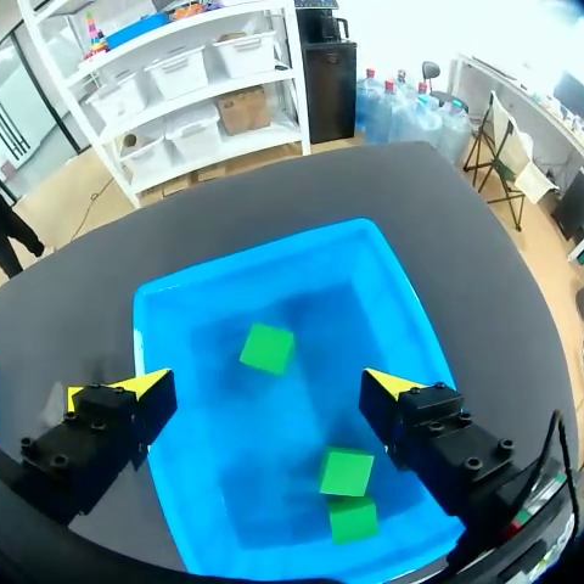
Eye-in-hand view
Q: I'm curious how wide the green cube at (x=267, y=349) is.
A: 3.1 centimetres
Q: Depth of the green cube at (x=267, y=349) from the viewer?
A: 16.6 centimetres
